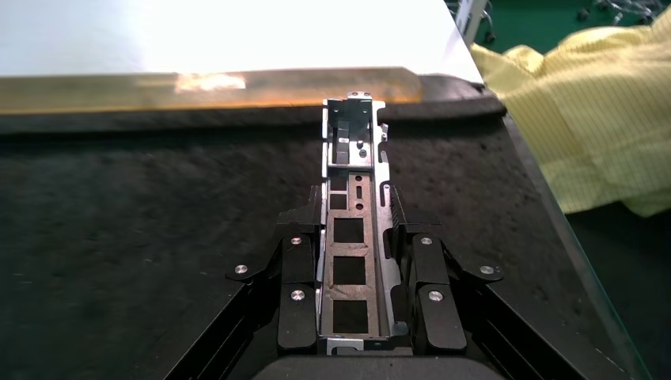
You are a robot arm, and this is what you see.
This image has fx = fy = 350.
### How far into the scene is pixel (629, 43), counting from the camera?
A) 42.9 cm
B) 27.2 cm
A

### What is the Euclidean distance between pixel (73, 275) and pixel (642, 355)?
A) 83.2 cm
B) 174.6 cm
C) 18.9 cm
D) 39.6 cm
D

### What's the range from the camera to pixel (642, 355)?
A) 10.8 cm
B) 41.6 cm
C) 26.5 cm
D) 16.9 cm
C

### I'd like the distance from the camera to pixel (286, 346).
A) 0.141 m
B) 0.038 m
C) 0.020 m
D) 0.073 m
D

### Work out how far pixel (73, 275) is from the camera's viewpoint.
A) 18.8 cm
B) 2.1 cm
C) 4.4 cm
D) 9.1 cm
A

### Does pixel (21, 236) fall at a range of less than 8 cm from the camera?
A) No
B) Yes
A

